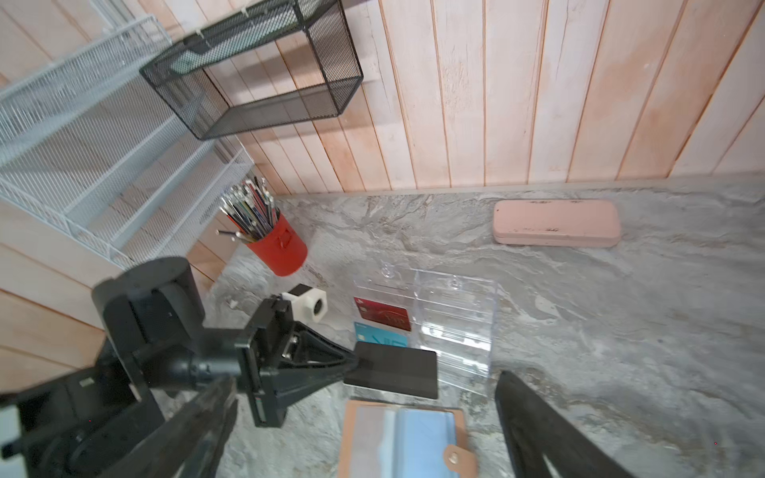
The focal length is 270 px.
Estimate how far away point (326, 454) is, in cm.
36.6
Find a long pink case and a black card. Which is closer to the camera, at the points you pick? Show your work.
Long pink case: at (557, 223), depth ≈ 41.8 cm
Black card: at (389, 371), depth ≈ 25.0 cm
Depths: 25.0 < 41.8
Answer: black card
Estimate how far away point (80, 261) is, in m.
0.477
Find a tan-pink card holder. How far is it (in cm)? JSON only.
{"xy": [403, 442], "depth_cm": 34.0}
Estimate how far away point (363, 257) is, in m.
0.550
